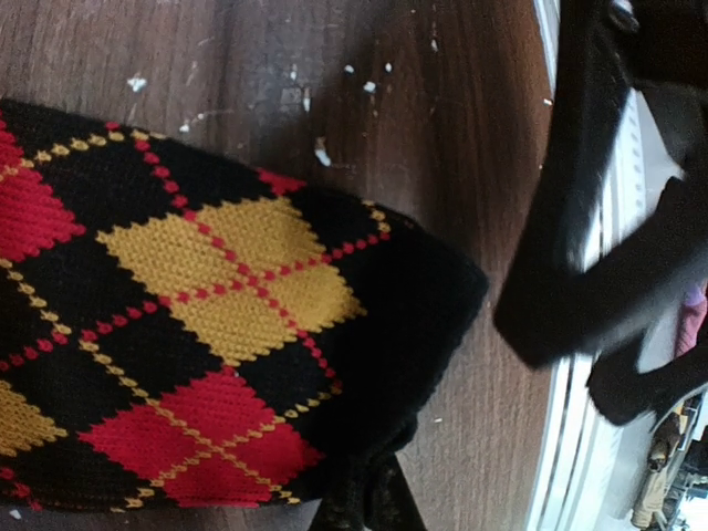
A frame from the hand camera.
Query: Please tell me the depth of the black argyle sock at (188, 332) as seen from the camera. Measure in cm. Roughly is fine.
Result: About 7cm
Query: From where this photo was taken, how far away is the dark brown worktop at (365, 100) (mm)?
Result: About 90mm
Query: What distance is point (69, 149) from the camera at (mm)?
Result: About 51mm
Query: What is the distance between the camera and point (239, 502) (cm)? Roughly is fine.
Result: About 7cm
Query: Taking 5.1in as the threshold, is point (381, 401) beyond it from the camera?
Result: No
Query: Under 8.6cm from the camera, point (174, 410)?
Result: Yes
